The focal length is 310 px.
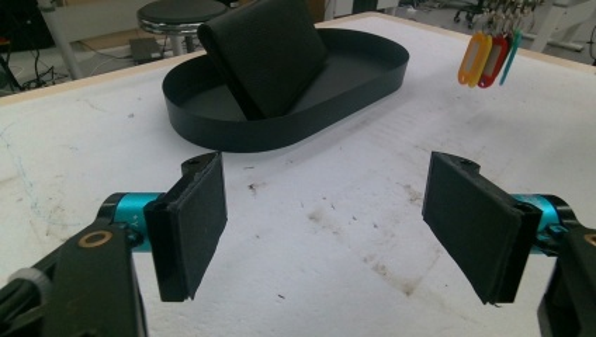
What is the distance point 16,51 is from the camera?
6.236 ft

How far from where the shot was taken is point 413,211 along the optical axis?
0.206m

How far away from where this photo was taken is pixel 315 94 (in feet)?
1.093

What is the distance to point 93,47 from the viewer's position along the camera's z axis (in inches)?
78.11

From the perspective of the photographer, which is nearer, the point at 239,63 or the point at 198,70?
the point at 239,63

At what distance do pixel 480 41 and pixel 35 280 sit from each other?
335mm

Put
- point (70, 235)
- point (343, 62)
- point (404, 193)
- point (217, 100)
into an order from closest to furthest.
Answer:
point (70, 235) < point (404, 193) < point (217, 100) < point (343, 62)

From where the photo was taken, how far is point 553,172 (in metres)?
0.244

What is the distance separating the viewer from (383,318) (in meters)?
0.150

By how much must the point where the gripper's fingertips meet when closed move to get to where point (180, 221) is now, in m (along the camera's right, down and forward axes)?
(-0.038, 0.005, -0.041)

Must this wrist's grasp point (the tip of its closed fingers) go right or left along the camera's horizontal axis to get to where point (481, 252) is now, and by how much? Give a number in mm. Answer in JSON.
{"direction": "right", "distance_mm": 36}

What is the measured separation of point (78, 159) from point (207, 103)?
4.86 inches

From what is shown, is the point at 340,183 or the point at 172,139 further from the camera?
the point at 172,139

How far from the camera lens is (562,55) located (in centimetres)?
231.2

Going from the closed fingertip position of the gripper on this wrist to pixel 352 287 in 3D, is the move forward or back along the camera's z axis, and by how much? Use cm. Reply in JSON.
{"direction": "forward", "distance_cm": 4.9}

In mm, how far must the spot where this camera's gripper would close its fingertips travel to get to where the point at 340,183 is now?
114

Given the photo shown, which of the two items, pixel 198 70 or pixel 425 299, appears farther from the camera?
pixel 198 70

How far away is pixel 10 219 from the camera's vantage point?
187mm

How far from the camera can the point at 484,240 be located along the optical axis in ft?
0.246

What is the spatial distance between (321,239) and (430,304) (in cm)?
6.7

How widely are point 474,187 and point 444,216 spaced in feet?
0.055

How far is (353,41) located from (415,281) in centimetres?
35.0

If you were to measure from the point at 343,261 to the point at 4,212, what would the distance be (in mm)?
213

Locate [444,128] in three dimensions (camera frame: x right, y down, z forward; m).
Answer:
(0.140, -0.038, 0.290)

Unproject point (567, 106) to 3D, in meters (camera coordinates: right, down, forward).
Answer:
(0.299, -0.070, 0.337)

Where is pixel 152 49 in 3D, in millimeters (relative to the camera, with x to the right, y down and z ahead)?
(-928, -757, 1932)

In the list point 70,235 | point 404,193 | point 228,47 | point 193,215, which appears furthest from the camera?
point 228,47
